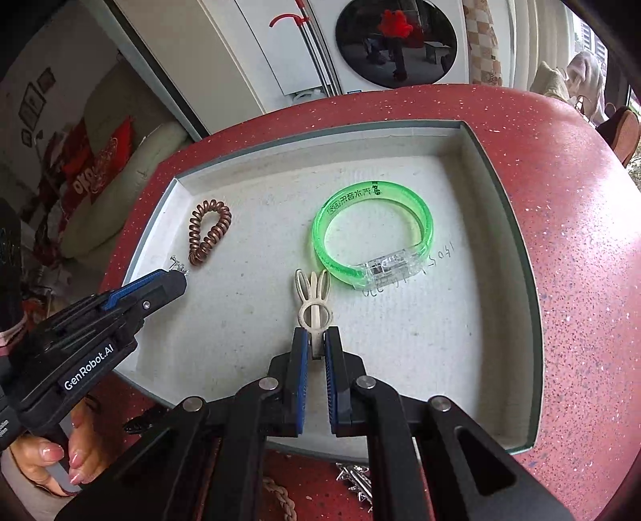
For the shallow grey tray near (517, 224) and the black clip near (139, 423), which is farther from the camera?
The black clip lies farther out.
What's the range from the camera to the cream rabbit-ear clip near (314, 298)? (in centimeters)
Its depth is about 14.0 cm.
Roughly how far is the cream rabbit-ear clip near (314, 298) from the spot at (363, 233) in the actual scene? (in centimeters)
Looks like 5.4 cm.
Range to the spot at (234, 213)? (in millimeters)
208 mm from the camera.
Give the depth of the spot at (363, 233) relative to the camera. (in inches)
Maybe 6.2 in.
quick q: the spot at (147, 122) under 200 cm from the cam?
Yes.
